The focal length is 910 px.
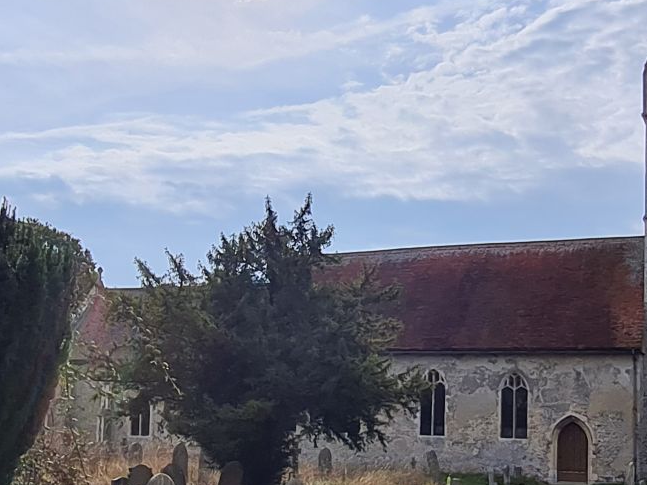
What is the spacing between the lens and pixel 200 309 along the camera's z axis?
1587 cm

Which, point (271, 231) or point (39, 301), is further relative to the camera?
point (271, 231)

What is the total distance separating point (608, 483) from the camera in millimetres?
23226

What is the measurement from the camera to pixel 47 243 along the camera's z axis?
8997 millimetres

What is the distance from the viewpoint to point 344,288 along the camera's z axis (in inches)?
651

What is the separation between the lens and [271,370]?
1476cm

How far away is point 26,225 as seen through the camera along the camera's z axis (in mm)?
9050

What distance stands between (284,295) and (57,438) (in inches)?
197

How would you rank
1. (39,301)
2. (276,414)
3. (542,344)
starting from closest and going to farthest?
(39,301) < (276,414) < (542,344)

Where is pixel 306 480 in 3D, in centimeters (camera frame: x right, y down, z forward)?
(-33, 463, 1734)

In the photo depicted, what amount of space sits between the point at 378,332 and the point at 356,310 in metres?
1.04

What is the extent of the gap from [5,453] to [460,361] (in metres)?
19.0

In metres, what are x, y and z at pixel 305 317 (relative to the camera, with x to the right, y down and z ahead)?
(-0.31, 1.32, 15.76)

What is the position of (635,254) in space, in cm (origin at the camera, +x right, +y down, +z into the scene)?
(947, 37, 2705)

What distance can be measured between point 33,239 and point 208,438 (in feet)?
22.9

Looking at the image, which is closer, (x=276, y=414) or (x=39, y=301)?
(x=39, y=301)

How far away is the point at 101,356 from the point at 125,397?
9.92 ft

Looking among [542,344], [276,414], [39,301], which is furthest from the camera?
[542,344]

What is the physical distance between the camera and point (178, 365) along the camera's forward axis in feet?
51.3

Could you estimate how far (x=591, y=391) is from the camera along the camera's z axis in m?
24.2

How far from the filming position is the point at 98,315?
33808 mm

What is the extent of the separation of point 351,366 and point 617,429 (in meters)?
11.9
